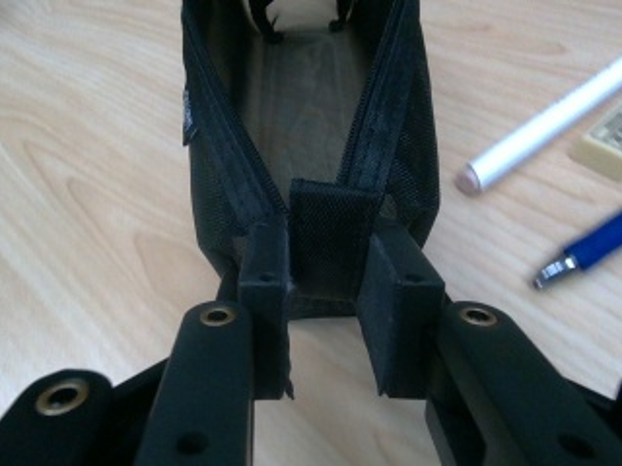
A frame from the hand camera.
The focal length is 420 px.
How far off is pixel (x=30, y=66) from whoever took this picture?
27.5 cm
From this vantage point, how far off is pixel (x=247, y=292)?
7.3 cm
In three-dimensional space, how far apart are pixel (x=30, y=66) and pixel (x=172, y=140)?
14.5 cm
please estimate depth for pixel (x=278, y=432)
13.7 cm
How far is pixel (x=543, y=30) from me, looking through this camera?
24.9 cm
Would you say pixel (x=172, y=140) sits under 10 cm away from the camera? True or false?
False
